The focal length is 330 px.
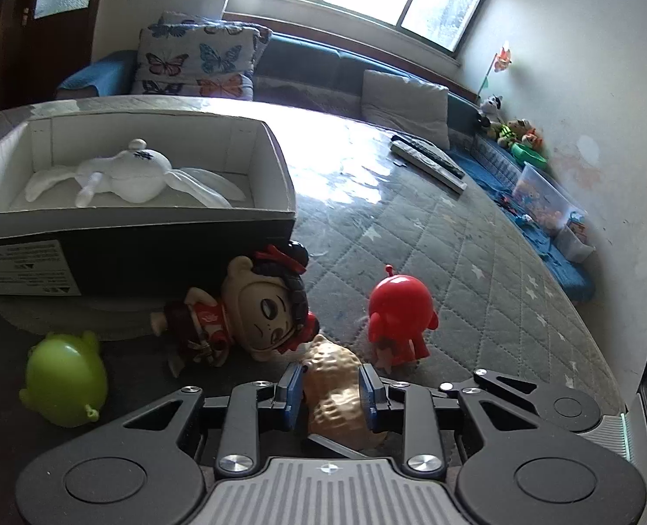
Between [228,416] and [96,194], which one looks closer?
[228,416]

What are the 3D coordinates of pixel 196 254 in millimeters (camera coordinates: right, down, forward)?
(-76, -6, 183)

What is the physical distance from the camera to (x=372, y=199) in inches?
15.70

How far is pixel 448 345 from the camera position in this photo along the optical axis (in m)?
0.26

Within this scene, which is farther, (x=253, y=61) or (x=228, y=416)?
(x=253, y=61)

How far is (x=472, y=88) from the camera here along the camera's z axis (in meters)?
2.31

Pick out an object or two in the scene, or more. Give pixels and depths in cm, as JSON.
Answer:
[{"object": "green toy", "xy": [65, 378], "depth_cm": 10.7}, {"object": "doll", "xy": [250, 309], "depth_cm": 16.6}, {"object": "peanut", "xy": [335, 399], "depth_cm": 14.6}, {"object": "red toy", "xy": [400, 317], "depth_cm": 21.7}, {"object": "box", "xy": [281, 170], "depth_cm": 23.7}]

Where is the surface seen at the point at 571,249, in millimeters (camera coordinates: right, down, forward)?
(1343, -108, 1381)

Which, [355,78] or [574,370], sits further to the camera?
[355,78]

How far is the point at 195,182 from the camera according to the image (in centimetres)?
24.6

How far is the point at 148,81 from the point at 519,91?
94.51 inches

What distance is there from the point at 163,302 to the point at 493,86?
9.226ft

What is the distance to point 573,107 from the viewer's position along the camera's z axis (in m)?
1.45

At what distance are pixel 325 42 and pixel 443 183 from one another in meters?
1.93

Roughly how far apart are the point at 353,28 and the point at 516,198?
5.774ft

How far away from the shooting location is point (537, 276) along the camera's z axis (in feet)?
1.40

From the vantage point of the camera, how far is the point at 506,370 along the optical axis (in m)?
0.26

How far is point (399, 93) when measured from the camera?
1.74 metres
